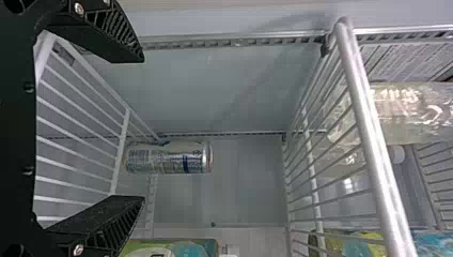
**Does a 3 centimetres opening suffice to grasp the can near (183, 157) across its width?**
no

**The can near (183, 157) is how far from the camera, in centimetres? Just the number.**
35.1

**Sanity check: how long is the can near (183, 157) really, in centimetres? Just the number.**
13.6

